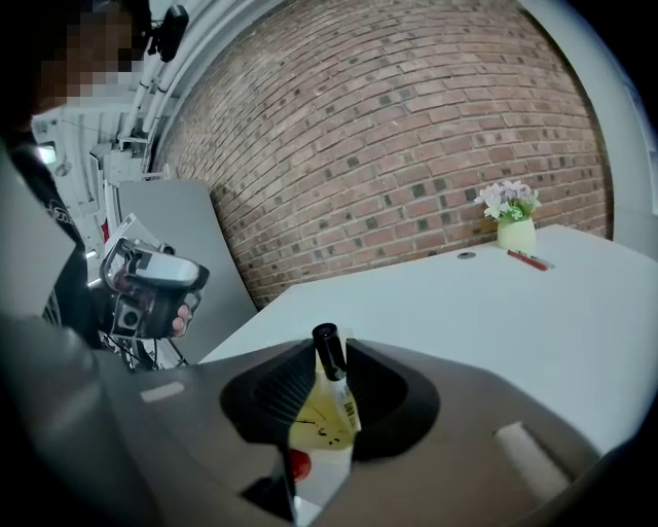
Nearer to camera: the pen @ x=332, y=369, or the point at x=404, y=281? pen @ x=332, y=369
Give me the depth of the point at x=337, y=253. Use m. Just the number. 0.62
Say whether the point at x=224, y=308 is located less than 0.32m from the camera that shot this. No
